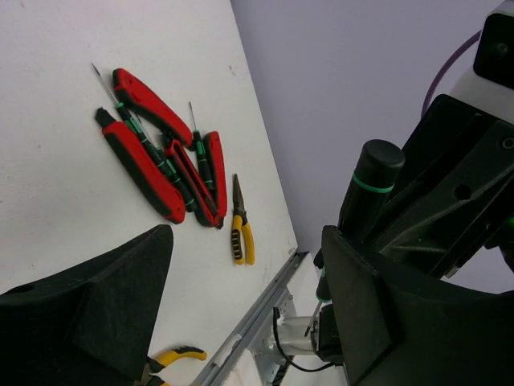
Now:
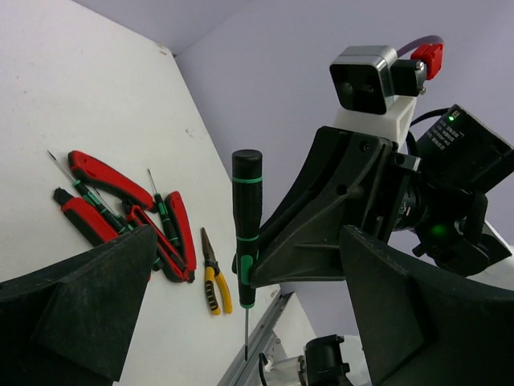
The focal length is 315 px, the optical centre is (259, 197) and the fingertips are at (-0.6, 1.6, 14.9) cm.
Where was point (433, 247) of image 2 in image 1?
[510, 242]
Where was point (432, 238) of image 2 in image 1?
[512, 232]
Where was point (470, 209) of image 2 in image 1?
out of view
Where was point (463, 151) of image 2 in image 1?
out of view
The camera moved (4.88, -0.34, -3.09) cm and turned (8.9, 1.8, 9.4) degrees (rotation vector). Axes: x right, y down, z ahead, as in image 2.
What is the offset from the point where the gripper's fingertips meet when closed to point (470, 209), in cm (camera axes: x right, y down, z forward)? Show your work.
In image 1: out of view, so can't triangulate
Depth by eye ~ 26.0 cm
Right of the camera ~ 17.7 cm
Down from the camera ~ 1.0 cm
From the fingertips = (right, down, depth) - fingertips = (17.7, 1.0, 26.0) - (-0.6, 1.6, 14.9) = (18.3, -0.6, 11.1) cm
Between the fingers? no
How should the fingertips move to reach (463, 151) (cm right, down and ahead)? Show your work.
In image 1: out of view, so can't triangulate
Depth by eye ~ 23.8 cm
Right of the camera ~ 15.6 cm
Down from the camera ~ -3.5 cm
From the fingertips = (right, down, depth) - fingertips = (15.6, -3.5, 23.8) - (-0.6, 1.6, 14.9) = (16.2, -5.1, 8.9) cm
Between the fingers? no
